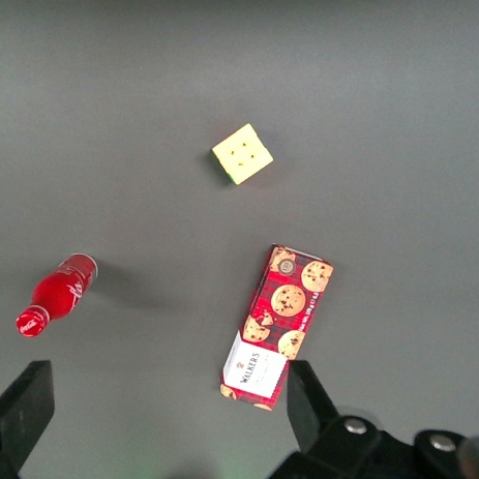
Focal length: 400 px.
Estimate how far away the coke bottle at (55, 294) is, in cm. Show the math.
Physical size ≈ 5.2 cm
Endpoints: (41, 280), (71, 310)
Size in the image = sqrt((71 - 41)^2 + (310 - 280)^2) = 42 px
Depth = focal length * physical size / size in the image = 400 * 5.2 / 42 = 49.5 cm
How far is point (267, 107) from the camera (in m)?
0.548
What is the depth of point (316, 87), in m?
0.543
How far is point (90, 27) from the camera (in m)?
0.526
